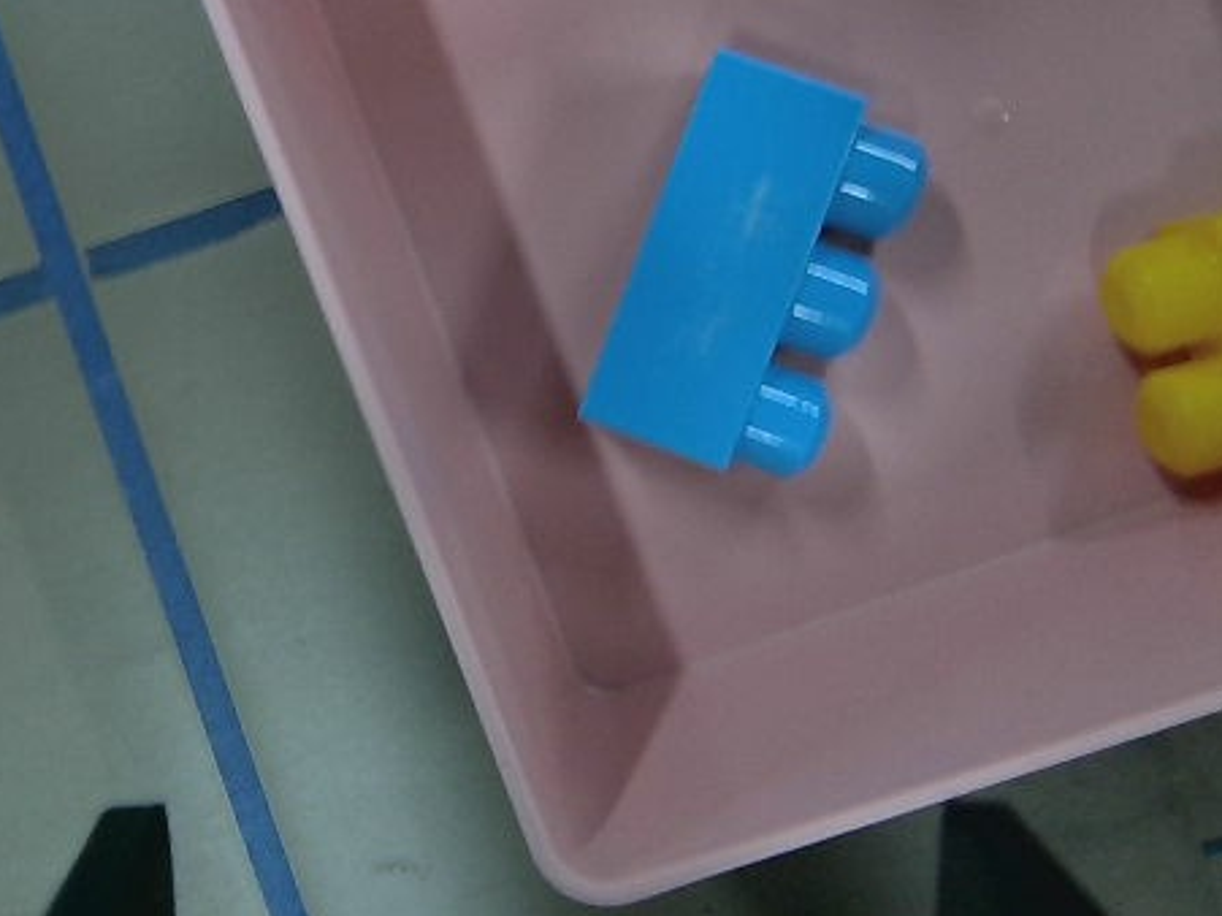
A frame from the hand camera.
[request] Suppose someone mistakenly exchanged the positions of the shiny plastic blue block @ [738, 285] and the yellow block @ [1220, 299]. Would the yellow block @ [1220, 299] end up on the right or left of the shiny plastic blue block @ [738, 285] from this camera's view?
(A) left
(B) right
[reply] (A) left
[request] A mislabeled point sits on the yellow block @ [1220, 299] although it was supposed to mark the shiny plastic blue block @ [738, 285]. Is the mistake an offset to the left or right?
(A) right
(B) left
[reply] (A) right
